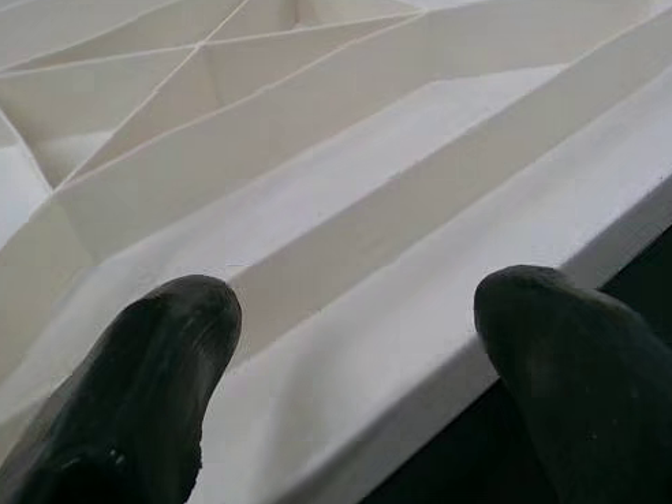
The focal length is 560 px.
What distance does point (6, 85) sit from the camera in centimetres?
20.2

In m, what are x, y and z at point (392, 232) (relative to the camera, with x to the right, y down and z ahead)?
(0.016, -0.006, 0.162)

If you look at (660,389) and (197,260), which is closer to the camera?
(660,389)

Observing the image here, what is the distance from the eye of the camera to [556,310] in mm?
80

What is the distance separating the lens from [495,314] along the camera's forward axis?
96 millimetres

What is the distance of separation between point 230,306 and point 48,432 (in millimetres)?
38

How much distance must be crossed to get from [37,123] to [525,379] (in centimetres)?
20.3

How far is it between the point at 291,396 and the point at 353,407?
0.051 feet

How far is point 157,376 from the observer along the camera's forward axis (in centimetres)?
6.6

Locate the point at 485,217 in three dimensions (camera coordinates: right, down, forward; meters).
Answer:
(0.046, -0.011, 0.173)

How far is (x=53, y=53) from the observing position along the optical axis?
0.213 m

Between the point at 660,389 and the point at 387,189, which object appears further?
the point at 387,189

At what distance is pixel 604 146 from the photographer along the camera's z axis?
191mm

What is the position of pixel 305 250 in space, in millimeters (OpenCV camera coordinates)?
(-8, 0, 146)

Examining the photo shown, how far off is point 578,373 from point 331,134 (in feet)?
0.511

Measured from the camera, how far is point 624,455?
6.5 cm

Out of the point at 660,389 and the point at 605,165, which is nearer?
the point at 660,389

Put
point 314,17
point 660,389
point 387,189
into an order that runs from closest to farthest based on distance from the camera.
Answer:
point 660,389
point 387,189
point 314,17

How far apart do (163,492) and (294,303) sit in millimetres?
86

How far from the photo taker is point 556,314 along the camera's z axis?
0.261 feet

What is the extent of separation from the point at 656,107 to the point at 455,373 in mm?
138

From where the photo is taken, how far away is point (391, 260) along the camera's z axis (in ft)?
0.535

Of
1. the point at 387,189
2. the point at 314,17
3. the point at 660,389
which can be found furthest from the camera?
the point at 314,17
